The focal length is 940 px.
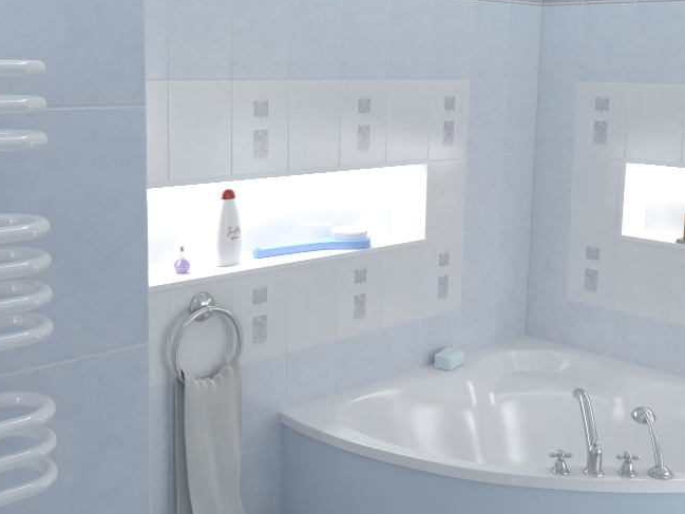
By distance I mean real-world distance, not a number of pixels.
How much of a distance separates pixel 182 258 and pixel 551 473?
55.1 inches

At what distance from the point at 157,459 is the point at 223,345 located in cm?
43

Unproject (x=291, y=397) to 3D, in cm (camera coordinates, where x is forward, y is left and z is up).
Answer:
(354, 19, -52)

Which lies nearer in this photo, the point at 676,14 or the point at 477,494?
the point at 477,494

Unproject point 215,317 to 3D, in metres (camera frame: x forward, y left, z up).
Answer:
(3.22, 0.44, -0.21)

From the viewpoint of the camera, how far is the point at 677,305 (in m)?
3.97

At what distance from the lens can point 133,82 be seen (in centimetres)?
124

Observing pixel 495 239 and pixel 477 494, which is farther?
pixel 495 239

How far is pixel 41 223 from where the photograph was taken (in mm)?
1050

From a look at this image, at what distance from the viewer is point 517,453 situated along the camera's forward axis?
13.0ft

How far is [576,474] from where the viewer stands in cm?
303

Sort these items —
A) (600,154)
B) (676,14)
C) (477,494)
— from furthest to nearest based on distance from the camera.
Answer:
1. (600,154)
2. (676,14)
3. (477,494)

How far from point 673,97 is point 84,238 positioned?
3191 millimetres

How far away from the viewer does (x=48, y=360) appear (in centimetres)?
122

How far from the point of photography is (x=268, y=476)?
352cm

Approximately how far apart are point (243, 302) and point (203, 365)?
0.26 m

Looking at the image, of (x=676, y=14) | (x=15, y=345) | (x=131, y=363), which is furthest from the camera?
(x=676, y=14)

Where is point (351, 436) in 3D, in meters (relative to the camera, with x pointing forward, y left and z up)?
(3.29, -0.03, -0.62)

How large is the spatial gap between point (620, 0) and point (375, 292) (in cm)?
164

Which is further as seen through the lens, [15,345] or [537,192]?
[537,192]

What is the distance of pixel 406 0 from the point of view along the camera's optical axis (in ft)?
11.9

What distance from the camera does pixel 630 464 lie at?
3027 mm

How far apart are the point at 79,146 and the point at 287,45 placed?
2.14m
